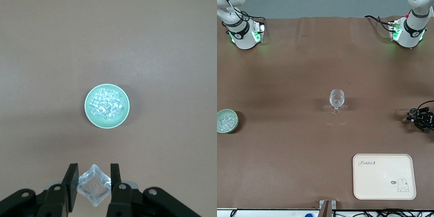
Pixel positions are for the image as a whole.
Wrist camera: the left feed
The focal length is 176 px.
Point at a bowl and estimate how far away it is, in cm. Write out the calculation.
Pixel: (107, 118)
Endpoints: (84, 106), (129, 106)
Apparent size = 129 - 84 = 45 px
Physical size ~ 13.8 cm
Depth = focal length * physical size / apparent size = 176 * 13.8 / 45 = 54.0 cm
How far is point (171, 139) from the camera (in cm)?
58.2
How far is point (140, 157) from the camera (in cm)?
59.5
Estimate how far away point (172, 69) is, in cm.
55.2
